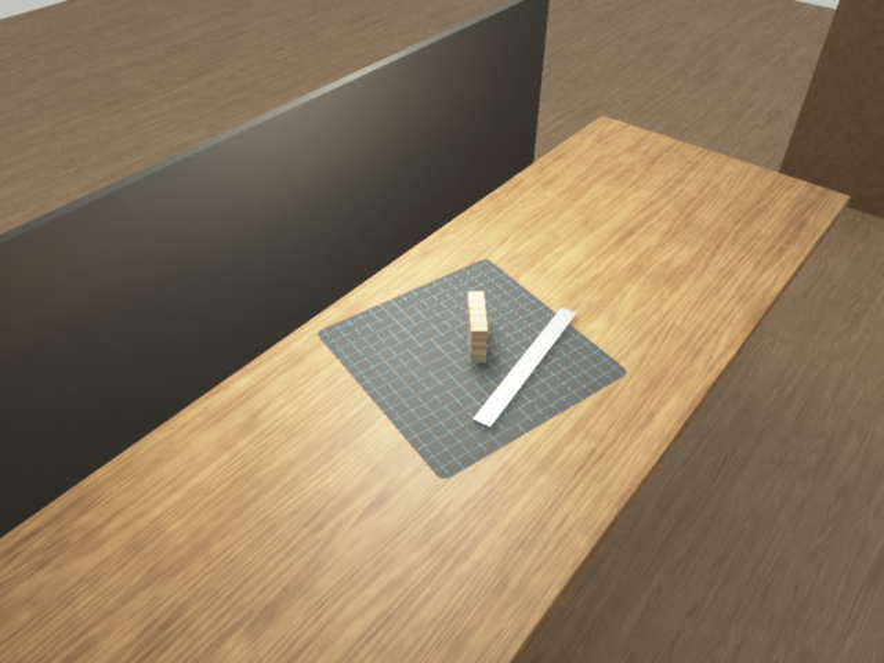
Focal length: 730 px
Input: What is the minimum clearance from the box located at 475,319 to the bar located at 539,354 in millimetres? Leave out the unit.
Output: 44
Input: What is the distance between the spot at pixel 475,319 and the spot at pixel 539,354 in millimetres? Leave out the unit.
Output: 115
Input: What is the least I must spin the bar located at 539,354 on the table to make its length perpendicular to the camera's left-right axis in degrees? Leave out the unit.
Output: 32
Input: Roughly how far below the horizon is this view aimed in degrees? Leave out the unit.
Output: 42
